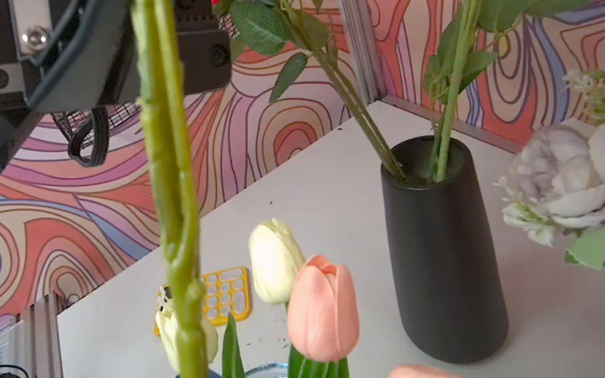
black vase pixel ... (445, 251)
